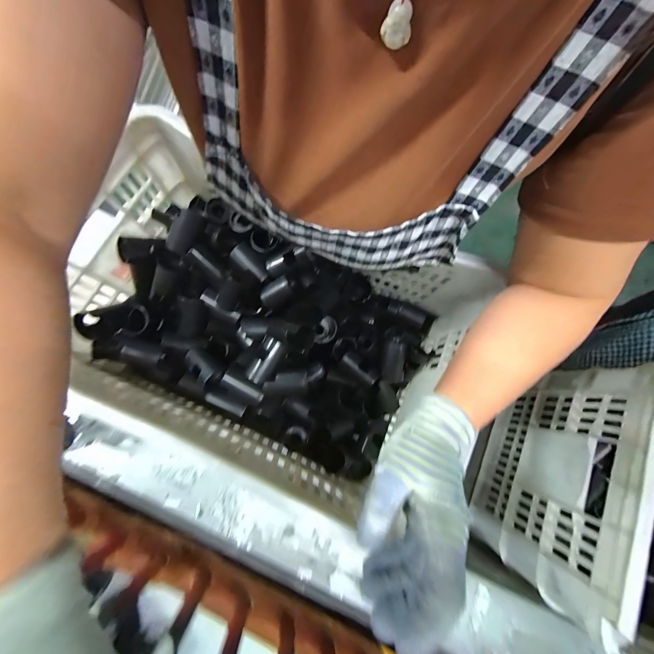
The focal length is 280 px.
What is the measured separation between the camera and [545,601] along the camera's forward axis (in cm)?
35.8

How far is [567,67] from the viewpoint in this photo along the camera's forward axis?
13.9 centimetres

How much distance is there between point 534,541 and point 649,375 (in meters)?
0.273

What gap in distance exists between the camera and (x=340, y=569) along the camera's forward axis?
34.5 cm

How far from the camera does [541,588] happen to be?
0.362m

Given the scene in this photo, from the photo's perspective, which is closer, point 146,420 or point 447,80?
point 447,80

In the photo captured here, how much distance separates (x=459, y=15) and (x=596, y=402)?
0.485 m

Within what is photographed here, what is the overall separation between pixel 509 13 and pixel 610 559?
1.575 ft

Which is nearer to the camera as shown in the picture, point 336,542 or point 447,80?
point 447,80

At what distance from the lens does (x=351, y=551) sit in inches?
13.72

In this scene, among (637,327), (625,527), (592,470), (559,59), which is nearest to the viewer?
(559,59)

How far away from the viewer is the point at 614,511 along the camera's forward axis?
0.317m

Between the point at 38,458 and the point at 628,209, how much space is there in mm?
390

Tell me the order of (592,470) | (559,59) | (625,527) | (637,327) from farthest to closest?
(637,327) > (592,470) > (625,527) > (559,59)

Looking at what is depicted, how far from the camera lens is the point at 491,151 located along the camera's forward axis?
0.176 m

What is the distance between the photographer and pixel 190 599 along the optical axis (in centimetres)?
27.7

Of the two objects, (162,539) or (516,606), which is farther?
(516,606)

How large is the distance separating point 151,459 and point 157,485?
0.033 metres

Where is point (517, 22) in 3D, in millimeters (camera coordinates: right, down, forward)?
(87, -140, 128)

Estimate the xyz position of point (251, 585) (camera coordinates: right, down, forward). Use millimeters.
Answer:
(-87, 296, 320)

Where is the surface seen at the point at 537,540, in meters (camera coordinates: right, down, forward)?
(0.300, 0.304, 0.397)

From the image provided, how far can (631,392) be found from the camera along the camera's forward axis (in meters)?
0.353

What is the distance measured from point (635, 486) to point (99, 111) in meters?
0.581
